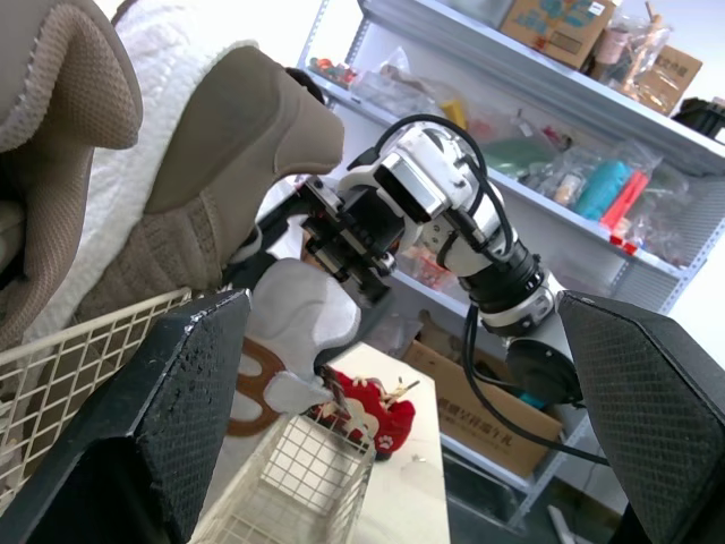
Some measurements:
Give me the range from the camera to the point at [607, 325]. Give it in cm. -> I'd estimate 8.4 centimeters.
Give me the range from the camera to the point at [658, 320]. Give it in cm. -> I'd estimate 7.5 centimeters.
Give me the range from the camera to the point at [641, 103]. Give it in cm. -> I'd estimate 143.2 centimeters.
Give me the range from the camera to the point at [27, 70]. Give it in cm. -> I'd estimate 7.4 centimeters.
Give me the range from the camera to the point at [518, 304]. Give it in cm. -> I'd estimate 35.1 centimeters.
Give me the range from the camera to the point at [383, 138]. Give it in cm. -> I'd estimate 32.0 centimeters.
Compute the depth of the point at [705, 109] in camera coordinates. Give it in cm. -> Looks like 141.5 centimeters.
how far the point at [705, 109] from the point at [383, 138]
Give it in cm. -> Around 159.4 centimeters, point to point.
